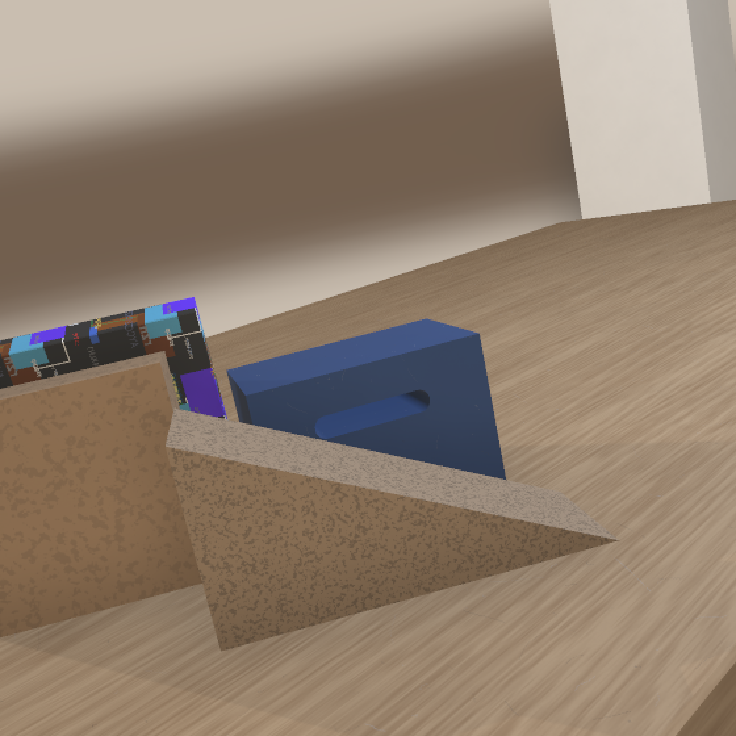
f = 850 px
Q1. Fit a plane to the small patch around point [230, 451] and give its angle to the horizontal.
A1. 27 degrees

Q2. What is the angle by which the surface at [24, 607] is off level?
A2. 90 degrees

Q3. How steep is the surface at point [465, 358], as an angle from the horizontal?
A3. 90 degrees

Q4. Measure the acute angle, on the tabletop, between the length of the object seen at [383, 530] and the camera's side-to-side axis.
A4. 10 degrees

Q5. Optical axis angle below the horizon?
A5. 12 degrees

